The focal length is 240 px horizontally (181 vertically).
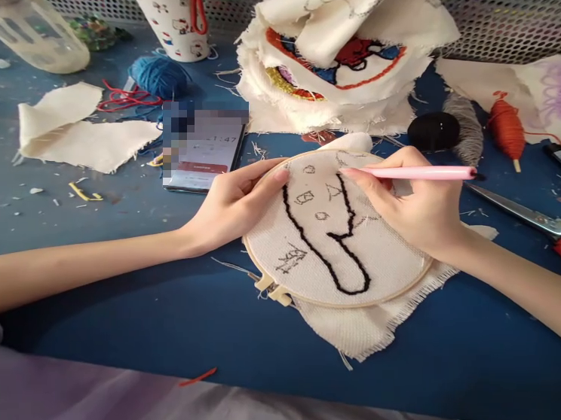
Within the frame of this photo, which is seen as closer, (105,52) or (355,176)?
(355,176)

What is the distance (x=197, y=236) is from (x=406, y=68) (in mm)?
343

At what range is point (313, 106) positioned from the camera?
0.872ft

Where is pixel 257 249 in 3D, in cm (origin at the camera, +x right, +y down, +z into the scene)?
(-2.1, 4.6, 22.0)

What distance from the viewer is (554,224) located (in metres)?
0.272

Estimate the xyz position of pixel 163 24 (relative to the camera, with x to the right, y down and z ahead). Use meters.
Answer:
(-0.156, -0.325, 0.283)

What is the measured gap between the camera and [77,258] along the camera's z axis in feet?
0.669

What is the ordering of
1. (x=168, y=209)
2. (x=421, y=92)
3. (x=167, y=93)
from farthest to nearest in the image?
(x=421, y=92) → (x=167, y=93) → (x=168, y=209)

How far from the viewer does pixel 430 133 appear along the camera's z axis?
264mm

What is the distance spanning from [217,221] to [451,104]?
1.203 feet

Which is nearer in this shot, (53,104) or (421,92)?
(53,104)

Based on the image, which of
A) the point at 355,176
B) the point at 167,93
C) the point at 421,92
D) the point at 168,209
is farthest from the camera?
the point at 421,92

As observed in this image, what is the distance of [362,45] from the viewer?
0.878 feet

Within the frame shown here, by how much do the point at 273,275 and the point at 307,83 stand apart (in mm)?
264

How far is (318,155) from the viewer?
0.771 ft

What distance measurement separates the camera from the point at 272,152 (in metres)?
0.297

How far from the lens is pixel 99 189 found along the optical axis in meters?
0.275

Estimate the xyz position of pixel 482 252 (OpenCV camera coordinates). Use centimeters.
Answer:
(17.1, 4.7, 21.0)

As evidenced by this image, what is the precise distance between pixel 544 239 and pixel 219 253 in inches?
14.16

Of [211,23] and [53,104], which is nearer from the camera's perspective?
[53,104]

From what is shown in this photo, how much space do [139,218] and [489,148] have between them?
454 millimetres

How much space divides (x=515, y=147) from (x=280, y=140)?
0.297m

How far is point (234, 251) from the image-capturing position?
0.824 feet
